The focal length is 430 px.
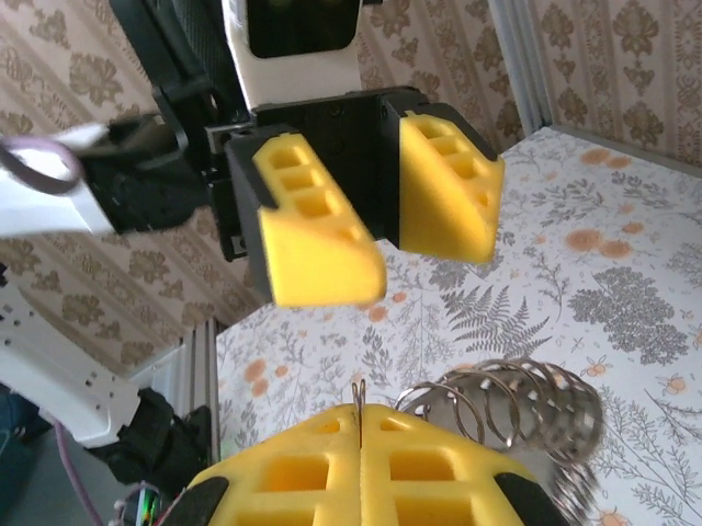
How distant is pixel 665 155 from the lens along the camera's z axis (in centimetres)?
60.2

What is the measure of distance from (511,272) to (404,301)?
151mm

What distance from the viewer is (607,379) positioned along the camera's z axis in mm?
403

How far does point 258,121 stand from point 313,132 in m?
0.02

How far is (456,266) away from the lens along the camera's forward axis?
2.003ft

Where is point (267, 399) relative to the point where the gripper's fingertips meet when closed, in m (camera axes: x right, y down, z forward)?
(-0.123, 0.156, 0.506)

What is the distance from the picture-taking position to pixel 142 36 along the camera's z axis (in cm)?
20.9

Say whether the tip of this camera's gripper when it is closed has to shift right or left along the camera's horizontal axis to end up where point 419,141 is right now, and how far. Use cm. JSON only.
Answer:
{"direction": "right", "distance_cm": 2.2}

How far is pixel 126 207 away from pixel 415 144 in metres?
0.18

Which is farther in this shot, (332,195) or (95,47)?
(95,47)

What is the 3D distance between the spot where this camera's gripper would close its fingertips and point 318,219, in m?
0.06

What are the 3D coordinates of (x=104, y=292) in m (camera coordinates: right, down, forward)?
(-0.437, 0.052, 0.745)

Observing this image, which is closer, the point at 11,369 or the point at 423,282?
the point at 11,369

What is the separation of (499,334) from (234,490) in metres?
0.48

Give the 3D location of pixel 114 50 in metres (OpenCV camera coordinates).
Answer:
(-0.331, -0.293, 0.586)

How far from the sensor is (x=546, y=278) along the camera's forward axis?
1.710ft

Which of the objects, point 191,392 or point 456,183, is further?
point 191,392

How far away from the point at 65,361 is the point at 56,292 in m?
0.38

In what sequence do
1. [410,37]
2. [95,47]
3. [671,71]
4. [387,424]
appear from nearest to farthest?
[387,424]
[671,71]
[95,47]
[410,37]

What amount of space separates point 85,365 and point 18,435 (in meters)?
0.46

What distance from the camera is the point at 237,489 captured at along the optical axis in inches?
2.37

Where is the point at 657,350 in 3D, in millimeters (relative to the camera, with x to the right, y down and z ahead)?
(287, 83, 401)

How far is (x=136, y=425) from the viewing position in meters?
0.48

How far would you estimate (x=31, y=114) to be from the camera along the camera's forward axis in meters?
0.59

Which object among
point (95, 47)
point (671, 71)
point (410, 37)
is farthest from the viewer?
point (410, 37)

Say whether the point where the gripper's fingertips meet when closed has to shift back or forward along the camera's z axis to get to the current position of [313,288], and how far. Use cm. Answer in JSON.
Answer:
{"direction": "forward", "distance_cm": 3.2}

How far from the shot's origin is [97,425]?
1.442ft
